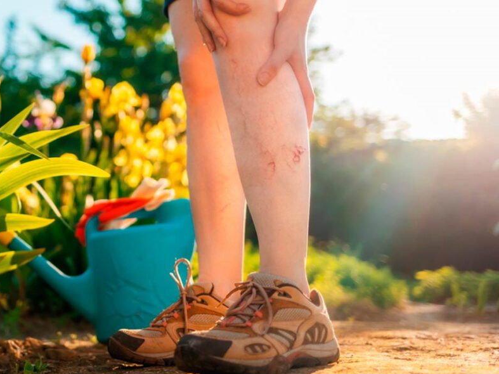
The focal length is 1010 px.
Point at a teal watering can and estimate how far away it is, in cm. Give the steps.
Position in the image: (125, 269)
Edges: (68, 300), (193, 231)
Apparent size = √((193 - 68)² + (300 - 231)²) = 143 px
Physical size ≈ 26.7 cm
Distance = focal length × physical size / apparent size = 1010 × 26.7 / 143 = 188.6 cm
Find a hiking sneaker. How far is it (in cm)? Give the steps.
Position in the image: (170, 324)
Edges: (119, 359), (211, 291)
Apparent size = √((211 - 119)² + (359 - 291)²) = 114 px
Physical size ≈ 17.2 cm
Distance = focal length × physical size / apparent size = 1010 × 17.2 / 114 = 152.4 cm
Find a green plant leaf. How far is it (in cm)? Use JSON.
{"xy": [12, 185], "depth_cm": 161.2}
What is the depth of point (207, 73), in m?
1.59
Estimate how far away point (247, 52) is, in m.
1.38
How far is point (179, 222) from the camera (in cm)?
187.6
